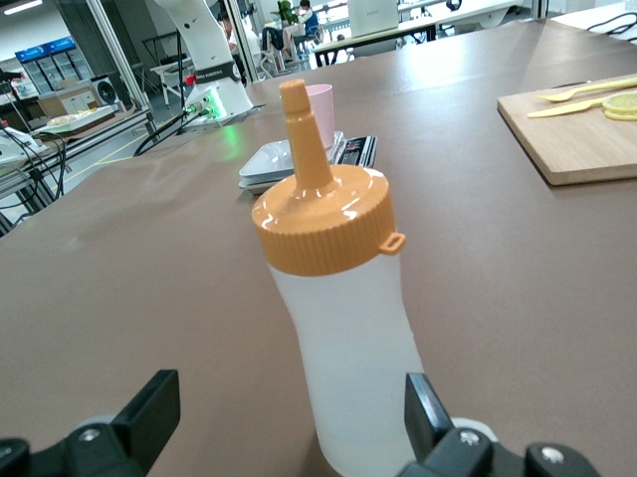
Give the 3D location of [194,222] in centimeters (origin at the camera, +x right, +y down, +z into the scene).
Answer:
(-18.1, -2.6, 55.2)

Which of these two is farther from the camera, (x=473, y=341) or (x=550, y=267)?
(x=550, y=267)

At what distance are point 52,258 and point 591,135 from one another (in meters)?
0.740

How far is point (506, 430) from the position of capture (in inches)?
8.26

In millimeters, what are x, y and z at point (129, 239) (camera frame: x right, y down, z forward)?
(-275, 0, 552)

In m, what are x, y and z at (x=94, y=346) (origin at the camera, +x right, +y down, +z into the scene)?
(-0.214, 0.100, 0.360)

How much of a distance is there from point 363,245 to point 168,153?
36.87 inches

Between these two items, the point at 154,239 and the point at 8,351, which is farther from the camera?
the point at 154,239

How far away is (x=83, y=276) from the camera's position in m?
0.487

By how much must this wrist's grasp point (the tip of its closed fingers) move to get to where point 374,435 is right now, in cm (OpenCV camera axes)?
(3.6, 3.3, 1.8)

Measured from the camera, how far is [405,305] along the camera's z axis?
0.311 metres

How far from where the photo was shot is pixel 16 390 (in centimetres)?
33.2

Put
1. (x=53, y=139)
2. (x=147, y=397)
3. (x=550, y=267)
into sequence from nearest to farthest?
(x=147, y=397) → (x=550, y=267) → (x=53, y=139)

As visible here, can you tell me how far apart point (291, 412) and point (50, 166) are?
1.607 m

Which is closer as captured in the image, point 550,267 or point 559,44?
point 550,267

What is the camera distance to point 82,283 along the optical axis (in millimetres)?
472

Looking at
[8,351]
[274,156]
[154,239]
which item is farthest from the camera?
[274,156]

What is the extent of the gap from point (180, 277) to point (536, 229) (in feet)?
1.212

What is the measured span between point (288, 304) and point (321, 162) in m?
0.060

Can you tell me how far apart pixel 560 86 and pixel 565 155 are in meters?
0.367

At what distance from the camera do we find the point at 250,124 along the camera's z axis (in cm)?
101.7

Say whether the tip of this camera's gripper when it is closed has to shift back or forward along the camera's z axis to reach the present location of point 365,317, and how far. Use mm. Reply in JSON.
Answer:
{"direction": "back", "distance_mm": 19}

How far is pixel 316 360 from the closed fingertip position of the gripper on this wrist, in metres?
0.012

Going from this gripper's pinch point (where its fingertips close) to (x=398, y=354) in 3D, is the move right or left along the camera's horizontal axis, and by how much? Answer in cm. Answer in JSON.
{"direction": "right", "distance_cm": 4.3}

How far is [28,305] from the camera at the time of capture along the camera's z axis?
455 millimetres

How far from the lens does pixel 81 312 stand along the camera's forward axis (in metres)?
0.415

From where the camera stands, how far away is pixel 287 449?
0.230m
